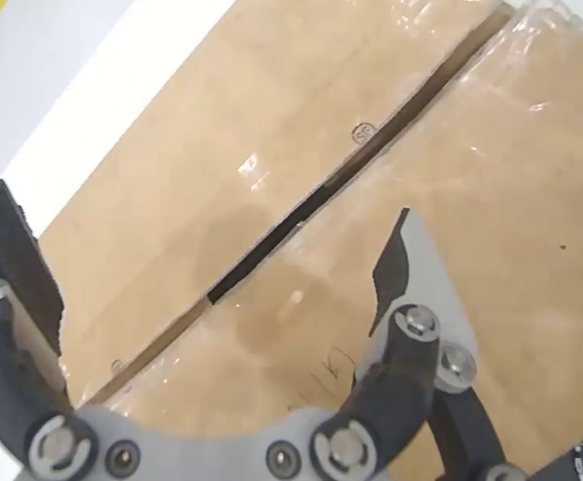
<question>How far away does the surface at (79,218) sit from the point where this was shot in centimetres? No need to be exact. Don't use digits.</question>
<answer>Twenty-two centimetres.</answer>
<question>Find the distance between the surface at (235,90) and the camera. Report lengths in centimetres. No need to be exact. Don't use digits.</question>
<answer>Nineteen centimetres.</answer>
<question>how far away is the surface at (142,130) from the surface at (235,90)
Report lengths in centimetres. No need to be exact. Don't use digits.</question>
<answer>Six centimetres.</answer>
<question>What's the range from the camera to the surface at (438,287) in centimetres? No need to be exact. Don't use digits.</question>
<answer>Ten centimetres.</answer>
